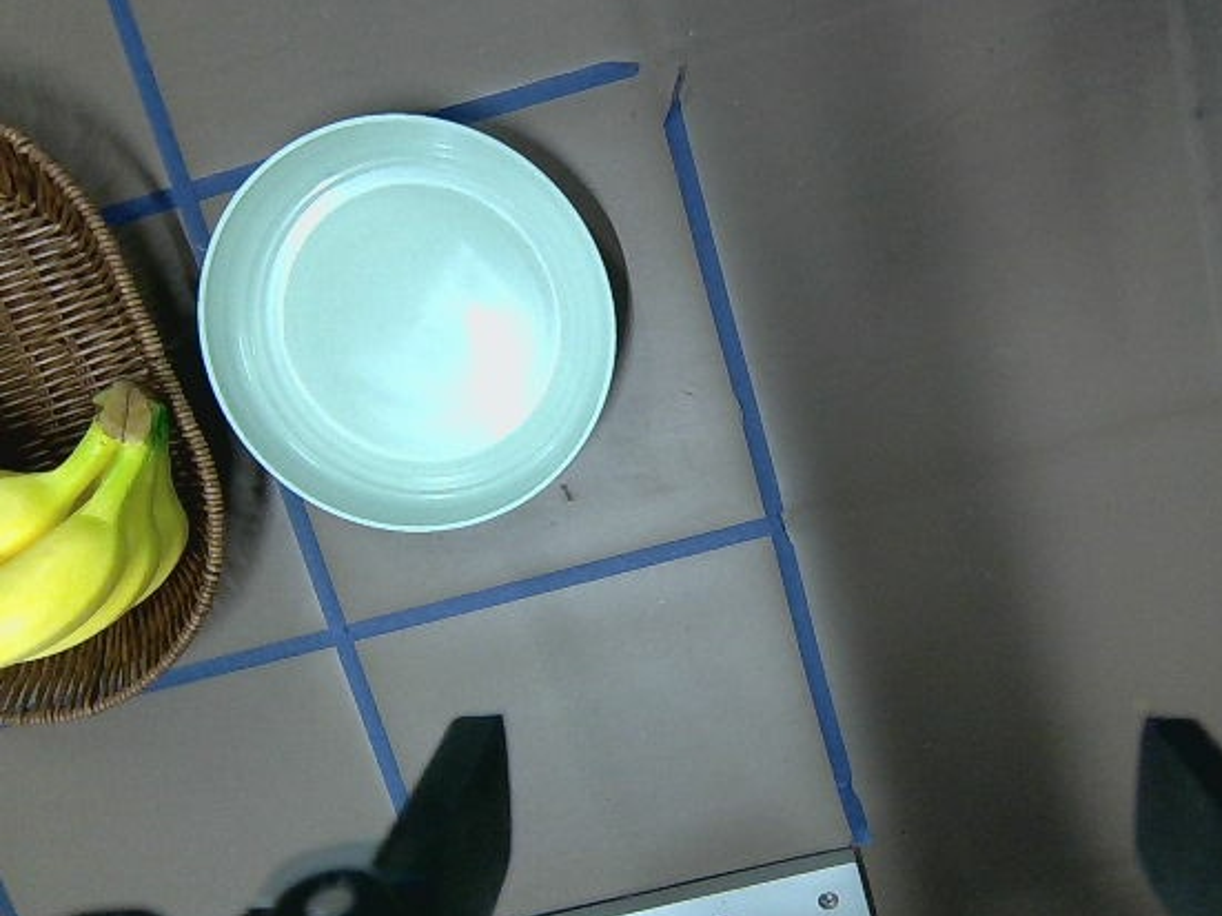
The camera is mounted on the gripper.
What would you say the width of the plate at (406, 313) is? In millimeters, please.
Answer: Close to 196 millimeters.
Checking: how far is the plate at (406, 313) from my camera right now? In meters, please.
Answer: It's 0.503 meters away.
